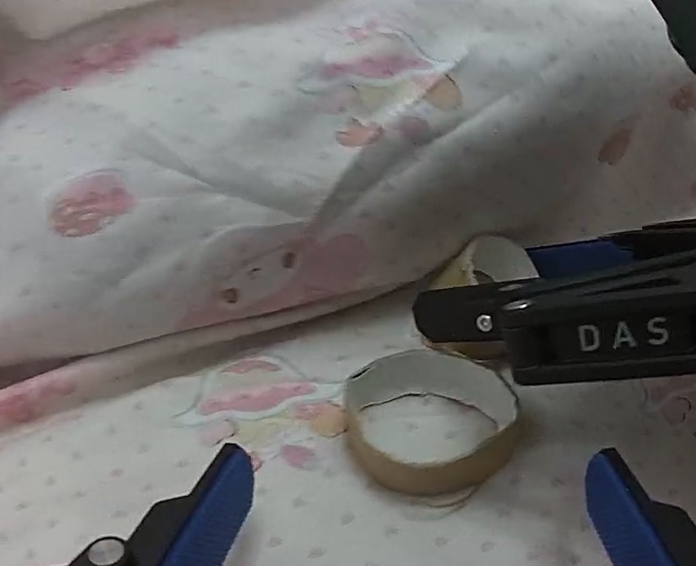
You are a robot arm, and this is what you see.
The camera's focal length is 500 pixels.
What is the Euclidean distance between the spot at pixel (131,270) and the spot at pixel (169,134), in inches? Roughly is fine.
2
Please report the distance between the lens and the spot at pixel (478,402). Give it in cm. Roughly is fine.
16
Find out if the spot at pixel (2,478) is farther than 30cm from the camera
No
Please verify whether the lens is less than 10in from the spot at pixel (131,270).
Yes
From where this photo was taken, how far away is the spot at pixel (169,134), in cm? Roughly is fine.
15
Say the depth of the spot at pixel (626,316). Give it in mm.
94
